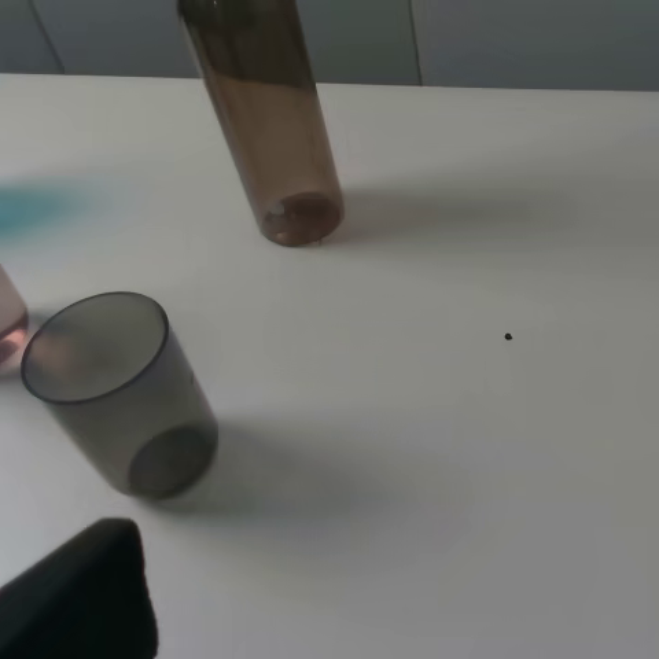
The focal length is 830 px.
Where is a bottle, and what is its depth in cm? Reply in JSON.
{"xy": [247, 41], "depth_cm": 44.0}
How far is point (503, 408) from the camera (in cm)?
43.6
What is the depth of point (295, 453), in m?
0.43
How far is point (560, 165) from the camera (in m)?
0.58
